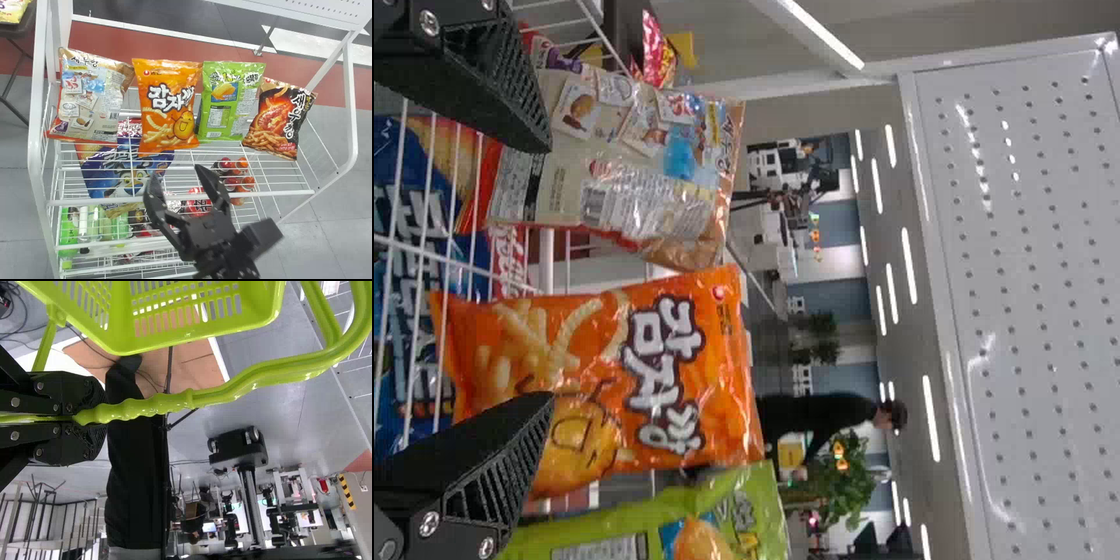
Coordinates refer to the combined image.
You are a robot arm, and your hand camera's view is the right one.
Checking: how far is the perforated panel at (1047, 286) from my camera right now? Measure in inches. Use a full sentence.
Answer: Looking through the camera, the perforated panel at (1047, 286) is about 15.8 inches away.
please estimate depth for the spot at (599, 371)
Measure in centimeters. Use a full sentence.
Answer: Along the camera's viewing axis, the spot at (599, 371) is 35.3 centimeters out.
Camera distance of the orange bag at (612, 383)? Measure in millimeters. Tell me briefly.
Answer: The depth of the orange bag at (612, 383) is 355 millimeters.
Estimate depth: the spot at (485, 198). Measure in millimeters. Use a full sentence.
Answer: The spot at (485, 198) appears at a camera distance of 404 millimeters.
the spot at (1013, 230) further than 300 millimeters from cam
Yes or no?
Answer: yes
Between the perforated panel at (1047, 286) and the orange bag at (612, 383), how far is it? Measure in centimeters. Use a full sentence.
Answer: The vector from the orange bag at (612, 383) to the perforated panel at (1047, 286) has a length of 34.2 centimeters.
